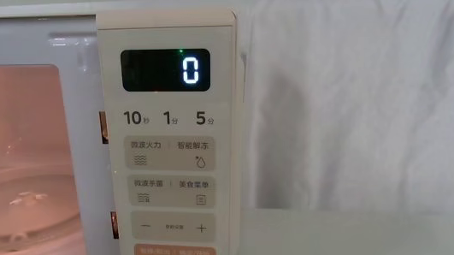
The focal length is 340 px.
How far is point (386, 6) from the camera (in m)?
0.47
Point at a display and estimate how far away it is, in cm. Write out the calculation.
Pixel: (153, 69)
Endpoints: (121, 70), (209, 70)
Span in the image = 209 - 121 = 88 px
Real span ≈ 5.2 cm
Distance = focal length × real span / span in the image = 340 × 5.2 / 88 = 20.1 cm
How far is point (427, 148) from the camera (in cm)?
52.7
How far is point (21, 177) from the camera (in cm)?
51.4
